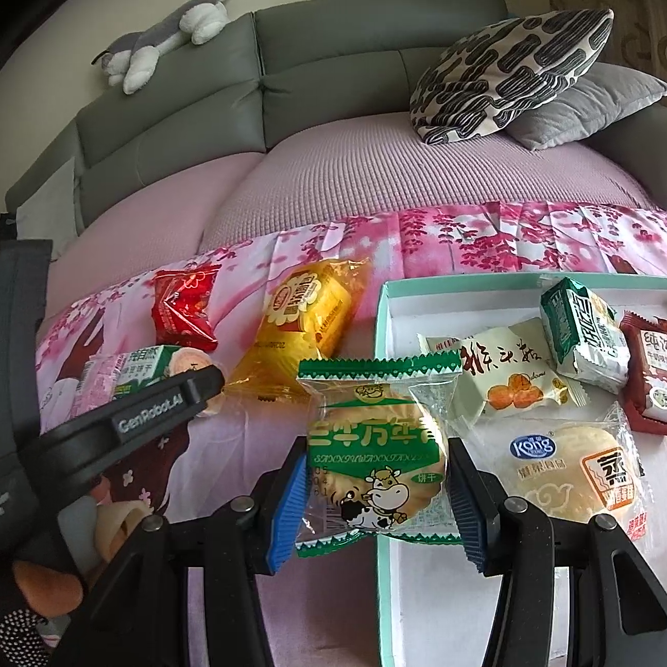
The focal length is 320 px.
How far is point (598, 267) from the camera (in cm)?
22.6
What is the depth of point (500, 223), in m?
0.274
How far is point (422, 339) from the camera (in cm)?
18.8
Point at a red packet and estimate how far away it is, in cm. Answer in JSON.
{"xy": [182, 291], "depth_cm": 20.7}
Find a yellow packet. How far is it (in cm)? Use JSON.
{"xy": [310, 310], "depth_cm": 17.2}
